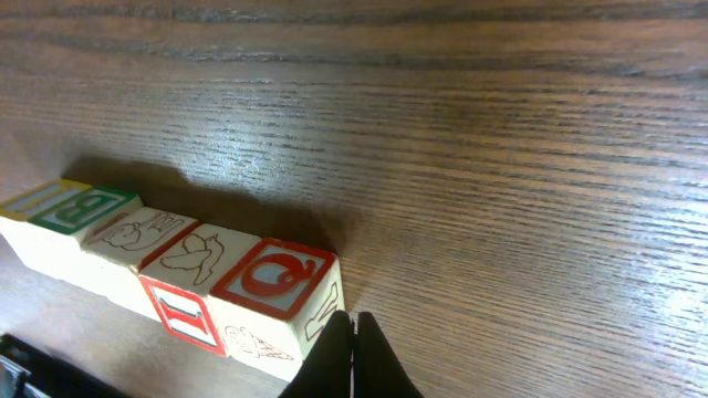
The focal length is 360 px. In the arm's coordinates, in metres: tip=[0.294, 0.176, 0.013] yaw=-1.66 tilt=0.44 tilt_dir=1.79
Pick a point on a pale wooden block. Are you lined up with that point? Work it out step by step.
Pale wooden block: pixel (180, 276)
Where the gripper would land: (380, 274)
Offset right in the image ~ -0.057 m
Offset up in the image ~ 0.000 m
Image right, in the arm's axes = (cos(yaw), sin(yaw)) = (cos(-1.66), sin(-1.66)) = (-0.089, -0.996)
Image up, in the arm's axes = (-sin(yaw), cos(yaw)) = (0.996, -0.089)
Move = offset right * image right + offset up * image up = -0.057 * (-0.089, -0.996) + 0.000 * (0.996, -0.089) = (0.005, 0.057) m
Goal = tip + move = (0.294, 0.176) + (0.005, 0.057) = (0.299, 0.233) m
Length of the move = sqrt(0.005**2 + 0.057**2) = 0.057 m
Lined up (within 0.02 m)? 0.057 >= 0.02, so no
